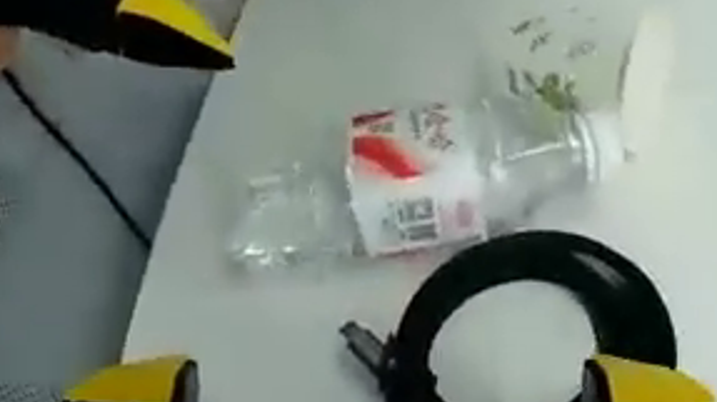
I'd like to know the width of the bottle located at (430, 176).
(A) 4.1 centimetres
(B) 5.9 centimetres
B

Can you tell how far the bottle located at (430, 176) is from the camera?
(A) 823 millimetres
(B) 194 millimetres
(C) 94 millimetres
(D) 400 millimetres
B

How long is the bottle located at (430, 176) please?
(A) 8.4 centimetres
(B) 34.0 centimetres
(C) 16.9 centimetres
C

